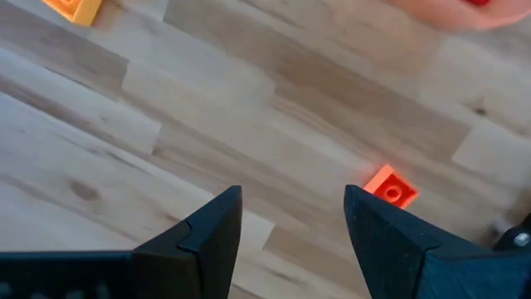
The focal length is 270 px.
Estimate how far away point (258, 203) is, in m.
0.271
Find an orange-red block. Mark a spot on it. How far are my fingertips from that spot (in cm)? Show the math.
Where the fingertips would meet: pixel (297, 196), depth: about 10.9 cm
Orange-red block: pixel (390, 186), depth: about 23.1 cm
Ahead = object depth - fingertip depth = 23.1 - 10.9 = 12.2 cm
Right of the fingertips: about 9.2 cm
Down from the fingertips: about 1.2 cm
Straight-line distance = sqrt(ahead^2 + right^2 + down^2) = sqrt(12.2^2 + 9.2^2 + 1.2^2) = 15.3 cm
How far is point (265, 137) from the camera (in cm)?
25.5
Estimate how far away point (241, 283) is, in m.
0.294
